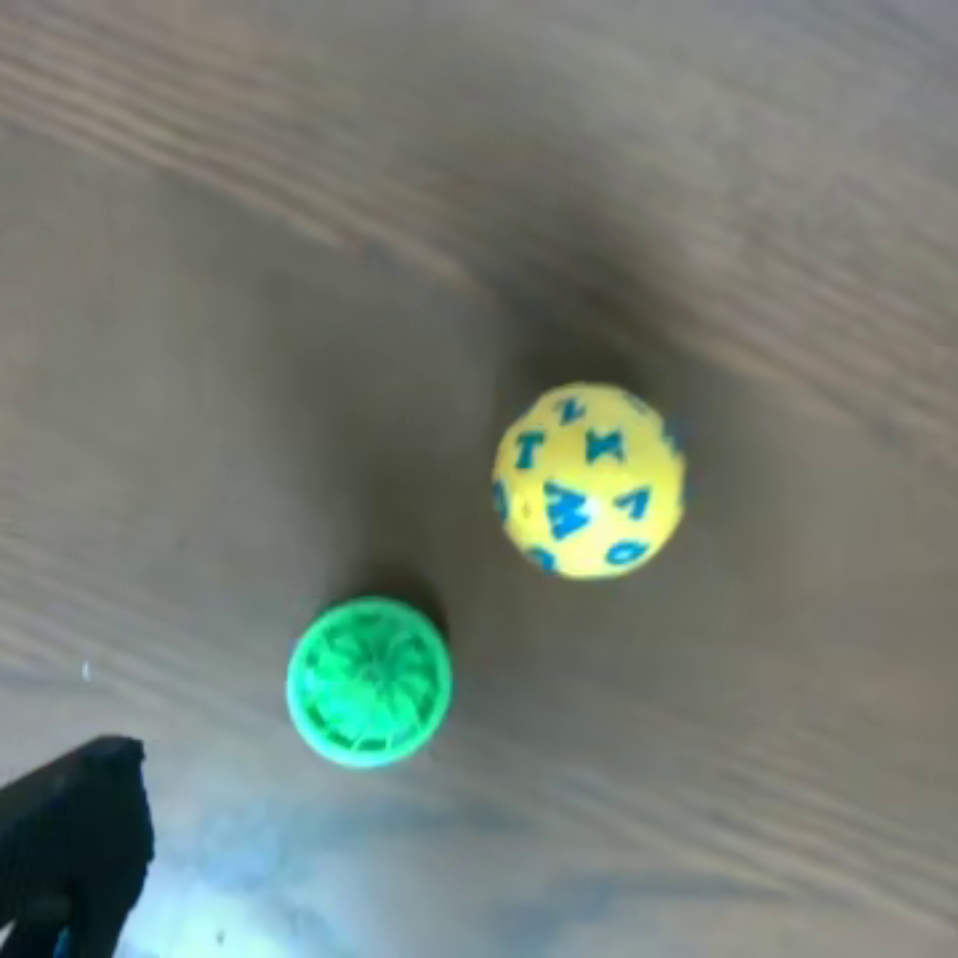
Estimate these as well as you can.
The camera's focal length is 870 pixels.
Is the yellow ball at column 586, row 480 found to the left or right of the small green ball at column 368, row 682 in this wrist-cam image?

right

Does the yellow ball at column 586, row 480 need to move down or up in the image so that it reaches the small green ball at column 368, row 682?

down

